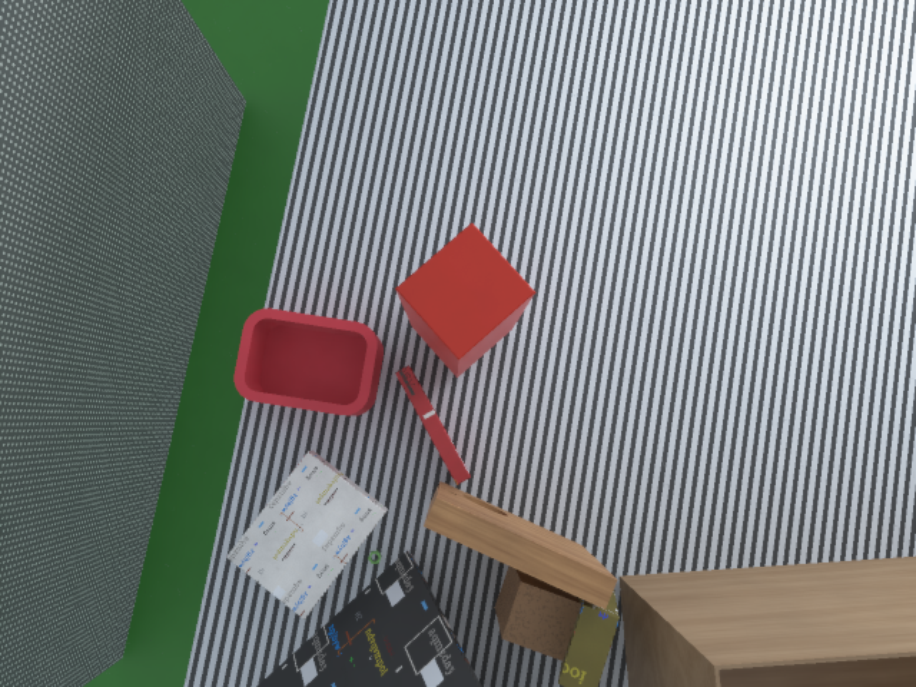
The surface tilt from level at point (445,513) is 1°.
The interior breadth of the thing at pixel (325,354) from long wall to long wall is 2 inches.
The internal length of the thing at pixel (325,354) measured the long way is 4 inches.
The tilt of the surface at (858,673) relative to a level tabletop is 0°.
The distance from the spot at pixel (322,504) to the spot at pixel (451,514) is 6 inches.
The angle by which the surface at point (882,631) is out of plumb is 0°.
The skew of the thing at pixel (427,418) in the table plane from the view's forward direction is 32°.
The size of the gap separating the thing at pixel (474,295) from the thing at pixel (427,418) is 1 inch.
